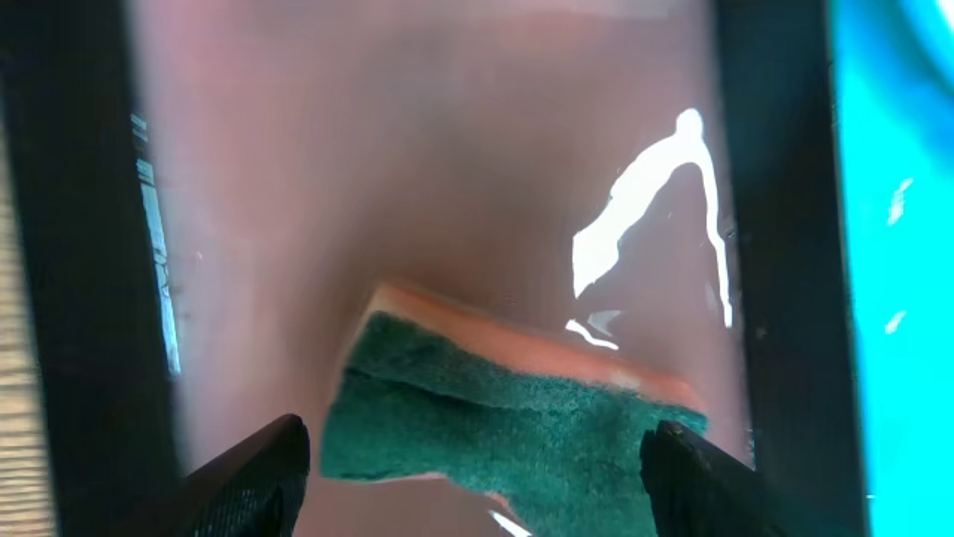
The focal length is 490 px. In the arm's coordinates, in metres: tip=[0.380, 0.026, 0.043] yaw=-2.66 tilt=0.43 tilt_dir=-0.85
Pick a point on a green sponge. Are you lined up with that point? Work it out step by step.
Green sponge: at (515, 425)
Going straight down, the gripper lands at: (485, 401)
Gap right in the picture ≈ 0.007 m
Gap up in the picture ≈ -0.006 m
Picture right, in the arm's axes = (cos(yaw), sin(yaw)) = (cos(-2.66), sin(-2.66)) = (-0.886, -0.463)
Picture up, in the arm's axes = (-sin(yaw), cos(yaw)) = (0.463, -0.886)
Move = gap right * picture right + gap up * picture up = 0.007 * (-0.886, -0.463) + (-0.006) * (0.463, -0.886) = (-0.009, 0.002) m
Target = tip + move = (0.380, 0.026) + (-0.009, 0.002) = (0.371, 0.028) m
Length of the move = sqrt((-0.009)^2 + 0.002^2) = 0.009 m
Lined up (within 0.02 m)? 0.009 < 0.02, so yes
